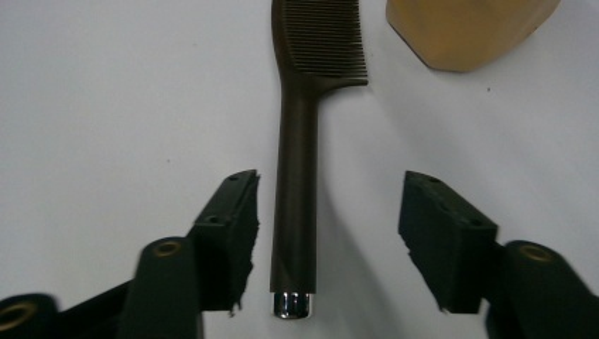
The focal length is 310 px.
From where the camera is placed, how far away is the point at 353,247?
0.143 m

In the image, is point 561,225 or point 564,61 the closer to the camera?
point 561,225

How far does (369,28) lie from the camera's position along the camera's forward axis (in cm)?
17.9

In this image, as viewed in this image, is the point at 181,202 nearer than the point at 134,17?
Yes

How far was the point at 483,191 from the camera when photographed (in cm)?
14.7

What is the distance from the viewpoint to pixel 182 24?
0.189 metres

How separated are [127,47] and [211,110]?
72 mm

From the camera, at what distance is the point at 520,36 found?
147 millimetres

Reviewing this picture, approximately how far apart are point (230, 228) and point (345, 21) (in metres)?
0.151

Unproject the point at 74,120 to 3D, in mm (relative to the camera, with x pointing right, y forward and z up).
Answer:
(-128, 174, 28)

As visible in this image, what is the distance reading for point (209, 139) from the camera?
165 millimetres

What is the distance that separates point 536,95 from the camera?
16.1cm

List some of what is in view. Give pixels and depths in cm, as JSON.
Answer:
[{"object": "comb", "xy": [300, 141], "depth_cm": 14.5}, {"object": "holder", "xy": [466, 27], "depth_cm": 13.5}]

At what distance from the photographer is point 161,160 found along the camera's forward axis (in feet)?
0.535

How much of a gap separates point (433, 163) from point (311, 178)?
63 mm

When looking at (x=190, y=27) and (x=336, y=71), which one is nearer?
(x=336, y=71)

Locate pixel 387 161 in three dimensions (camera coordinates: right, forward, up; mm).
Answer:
(45, 154, 4)

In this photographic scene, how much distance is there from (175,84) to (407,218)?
0.148m
